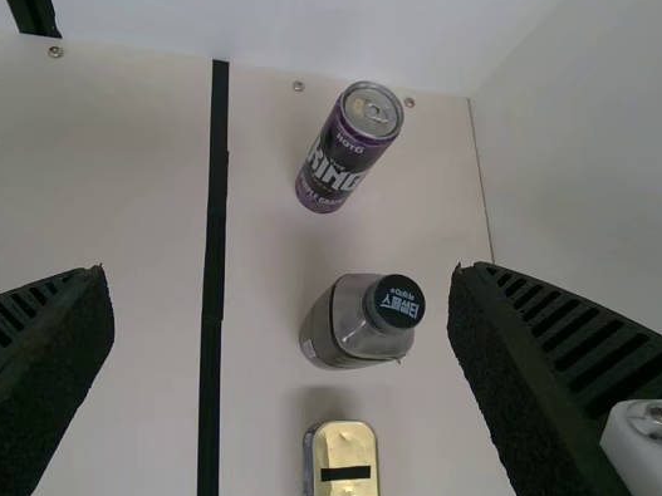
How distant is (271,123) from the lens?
0.542 meters

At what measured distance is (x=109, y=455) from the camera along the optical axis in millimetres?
395

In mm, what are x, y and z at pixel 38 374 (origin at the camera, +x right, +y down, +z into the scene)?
(-47, 20, 77)

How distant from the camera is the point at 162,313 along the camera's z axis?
17.45 inches

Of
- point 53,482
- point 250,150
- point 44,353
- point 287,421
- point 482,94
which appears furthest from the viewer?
point 482,94

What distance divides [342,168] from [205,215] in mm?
148

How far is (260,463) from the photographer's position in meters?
0.427

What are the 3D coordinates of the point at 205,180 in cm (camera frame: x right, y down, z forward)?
(-12.7, -6.9, 49.7)

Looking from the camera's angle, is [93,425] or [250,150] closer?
[93,425]

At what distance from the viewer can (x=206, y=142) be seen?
0.511 meters

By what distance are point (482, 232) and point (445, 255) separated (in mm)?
62

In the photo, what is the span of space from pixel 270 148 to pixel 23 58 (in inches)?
10.35

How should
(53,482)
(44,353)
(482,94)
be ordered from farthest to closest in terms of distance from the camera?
(482,94)
(53,482)
(44,353)

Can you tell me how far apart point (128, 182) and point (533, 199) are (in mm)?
410

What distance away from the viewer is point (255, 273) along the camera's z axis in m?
0.481

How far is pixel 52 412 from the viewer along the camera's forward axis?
3.21 inches

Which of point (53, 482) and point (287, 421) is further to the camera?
point (287, 421)

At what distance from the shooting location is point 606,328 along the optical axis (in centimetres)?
8.0

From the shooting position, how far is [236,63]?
0.554 meters

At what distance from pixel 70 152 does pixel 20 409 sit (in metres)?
0.459

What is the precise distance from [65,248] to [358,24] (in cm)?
36.3

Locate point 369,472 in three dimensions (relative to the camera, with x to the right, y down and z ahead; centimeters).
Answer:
(3.2, 18.6, 40.8)
